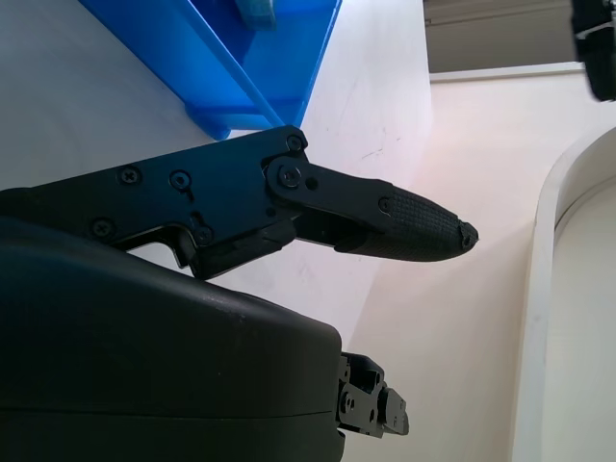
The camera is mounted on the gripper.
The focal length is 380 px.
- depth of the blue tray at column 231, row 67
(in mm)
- 209 millimeters
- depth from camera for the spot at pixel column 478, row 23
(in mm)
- 1702 millimeters
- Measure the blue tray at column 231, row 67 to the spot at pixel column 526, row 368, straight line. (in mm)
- 721 millimeters
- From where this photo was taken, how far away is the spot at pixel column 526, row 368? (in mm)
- 679 millimeters
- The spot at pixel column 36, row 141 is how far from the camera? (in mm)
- 192 millimeters
